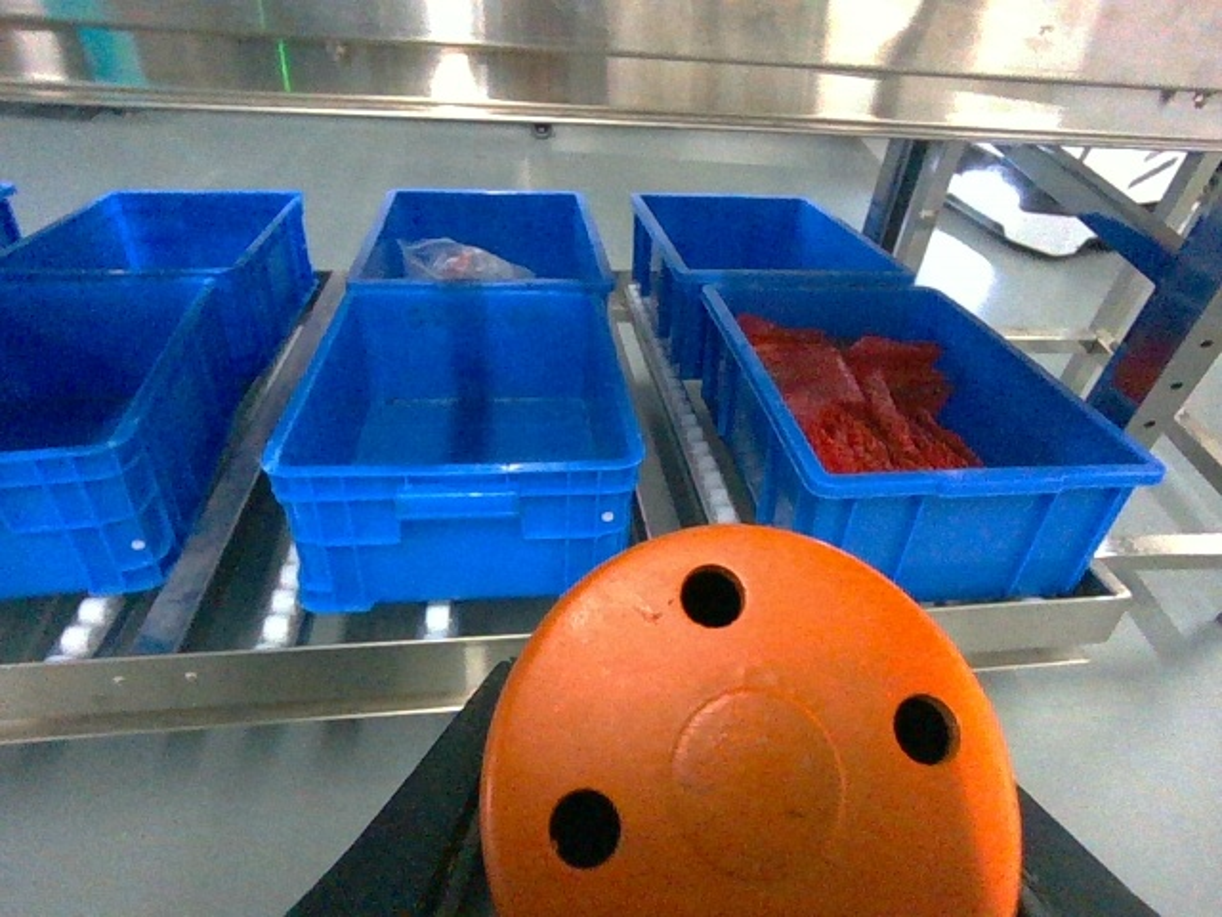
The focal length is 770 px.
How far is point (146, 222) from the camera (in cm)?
134.1
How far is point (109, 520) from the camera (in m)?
0.674
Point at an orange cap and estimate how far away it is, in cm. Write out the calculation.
Location: (749, 734)
Endpoints: (491, 720), (997, 720)
Apparent size = 997 - 491 = 506 px
Actual size ≈ 4.5 cm
Depth = focal length * actual size / apparent size = 770 * 4.5 / 506 = 6.8 cm
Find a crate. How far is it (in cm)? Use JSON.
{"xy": [917, 430], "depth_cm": 94.1}
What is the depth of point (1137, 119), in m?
0.475
